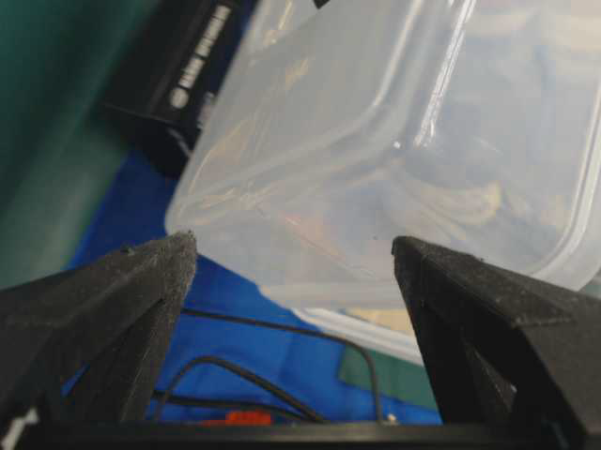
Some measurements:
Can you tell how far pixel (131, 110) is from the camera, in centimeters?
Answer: 32.9cm.
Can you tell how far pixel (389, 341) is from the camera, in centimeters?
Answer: 29.4cm.
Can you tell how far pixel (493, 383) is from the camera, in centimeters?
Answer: 12.6cm.
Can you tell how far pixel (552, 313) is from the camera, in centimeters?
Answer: 9.7cm.
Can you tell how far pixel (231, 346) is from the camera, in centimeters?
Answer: 37.0cm.
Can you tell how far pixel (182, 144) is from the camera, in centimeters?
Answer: 35.7cm.
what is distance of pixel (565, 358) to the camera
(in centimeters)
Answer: 8.8cm.
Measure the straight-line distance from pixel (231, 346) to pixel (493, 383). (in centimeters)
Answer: 26.0cm.
